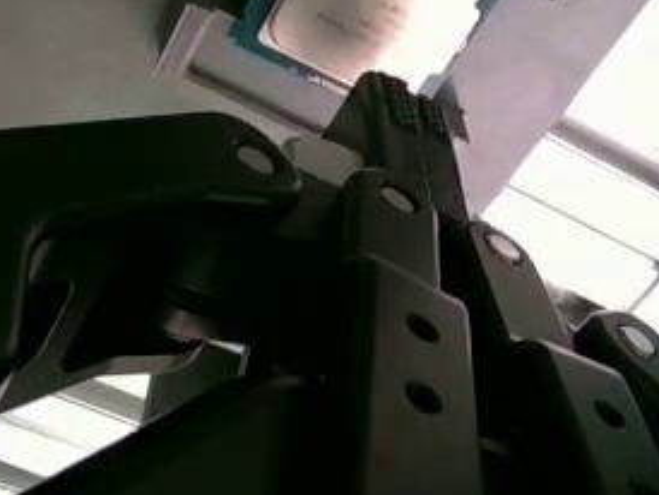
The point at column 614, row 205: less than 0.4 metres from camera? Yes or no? Yes.
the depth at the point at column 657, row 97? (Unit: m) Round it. The point at column 657, row 97 sits about 0.19 metres away.
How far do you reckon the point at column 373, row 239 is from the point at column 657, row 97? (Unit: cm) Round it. Looks like 11 centimetres.
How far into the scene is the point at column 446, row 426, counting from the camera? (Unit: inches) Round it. I'd say 3 inches.
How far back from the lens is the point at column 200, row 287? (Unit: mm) Approximately 111 millimetres.
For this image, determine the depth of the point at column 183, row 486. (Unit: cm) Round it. 7 centimetres or so.
